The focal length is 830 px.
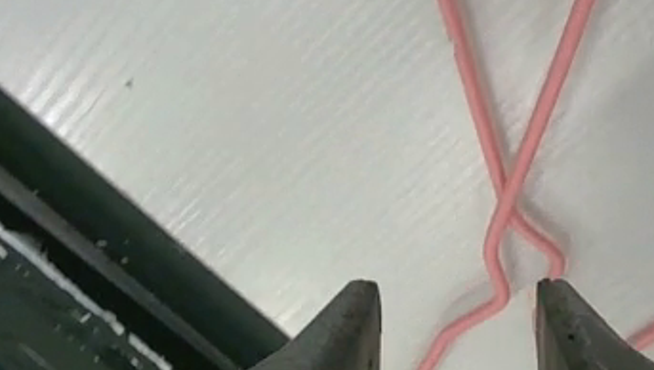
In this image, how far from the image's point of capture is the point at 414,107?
22.7 centimetres

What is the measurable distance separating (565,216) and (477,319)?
4.4 cm

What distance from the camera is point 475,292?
0.814ft

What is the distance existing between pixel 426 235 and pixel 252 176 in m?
0.055

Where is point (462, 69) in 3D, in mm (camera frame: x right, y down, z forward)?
(36, -30, 214)

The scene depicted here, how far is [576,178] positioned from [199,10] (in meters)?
0.113

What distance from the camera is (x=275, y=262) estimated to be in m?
0.266

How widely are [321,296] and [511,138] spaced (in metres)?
0.084

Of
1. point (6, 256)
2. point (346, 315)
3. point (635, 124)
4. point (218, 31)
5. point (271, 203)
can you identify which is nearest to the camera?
point (346, 315)

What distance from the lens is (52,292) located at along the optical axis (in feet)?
0.984

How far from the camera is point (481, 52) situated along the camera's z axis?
213mm

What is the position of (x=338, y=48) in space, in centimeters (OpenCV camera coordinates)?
(0.4, -3.7, 22.6)

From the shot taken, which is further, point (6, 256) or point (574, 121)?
point (6, 256)

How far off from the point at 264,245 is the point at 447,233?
59 mm

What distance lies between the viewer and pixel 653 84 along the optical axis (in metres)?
0.202

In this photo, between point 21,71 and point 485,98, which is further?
point 21,71

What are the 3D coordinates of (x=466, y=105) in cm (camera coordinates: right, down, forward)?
(3.8, -2.1, 22.1)

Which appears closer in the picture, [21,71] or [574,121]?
[574,121]

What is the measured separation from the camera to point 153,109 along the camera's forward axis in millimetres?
254

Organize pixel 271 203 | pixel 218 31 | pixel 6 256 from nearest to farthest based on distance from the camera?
pixel 218 31, pixel 271 203, pixel 6 256

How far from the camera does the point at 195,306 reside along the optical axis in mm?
286

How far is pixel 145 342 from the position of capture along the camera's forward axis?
298mm

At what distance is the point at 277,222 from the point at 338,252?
2.1cm
